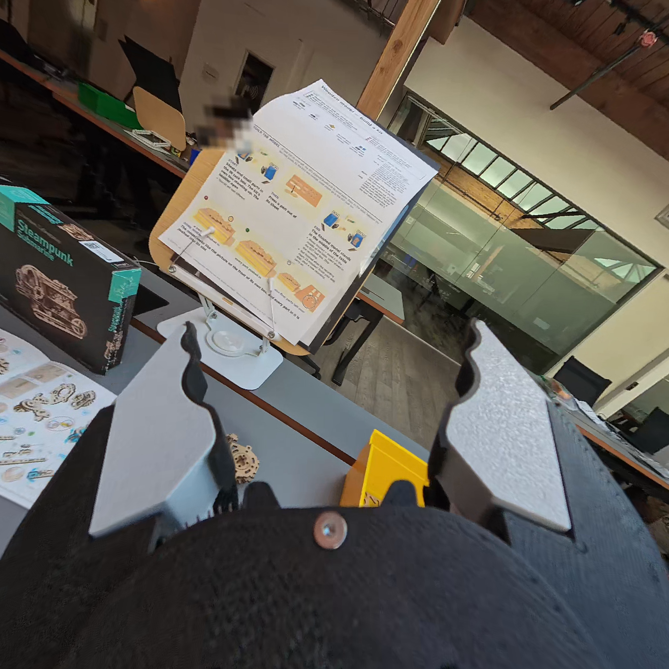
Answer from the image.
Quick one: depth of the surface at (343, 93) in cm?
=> 386.4 cm
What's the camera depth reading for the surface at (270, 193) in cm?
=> 45.0 cm
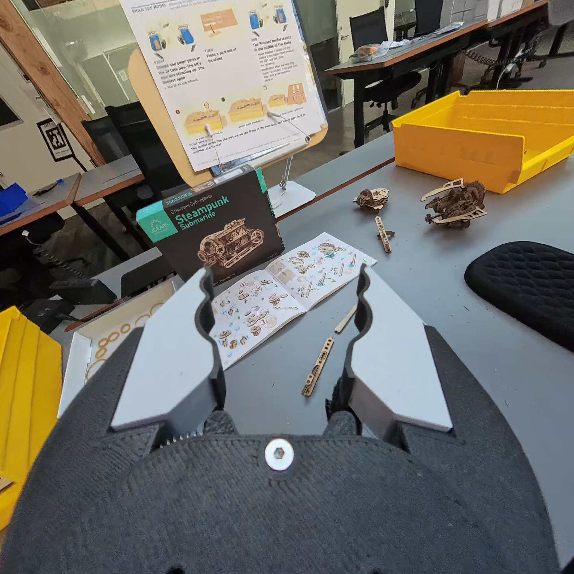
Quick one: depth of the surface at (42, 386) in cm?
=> 34.7 cm
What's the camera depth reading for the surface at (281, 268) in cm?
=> 44.9 cm
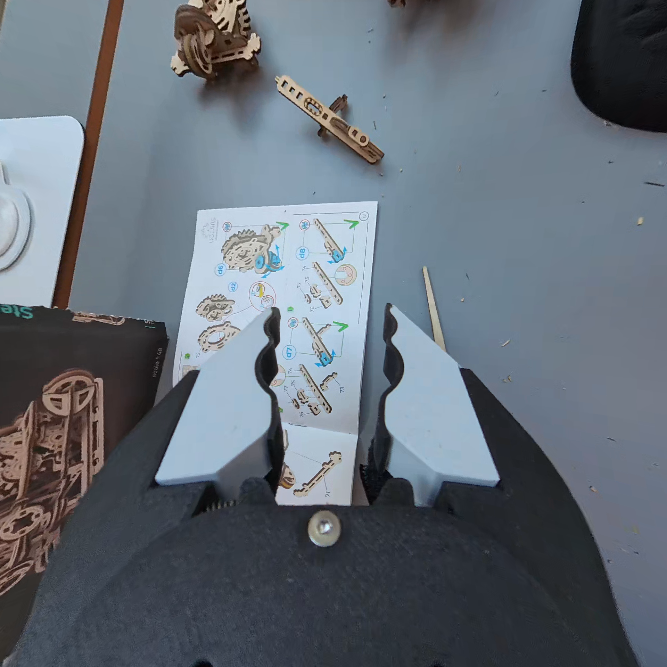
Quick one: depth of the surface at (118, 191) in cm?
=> 24.4 cm
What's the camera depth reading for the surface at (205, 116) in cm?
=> 22.6 cm
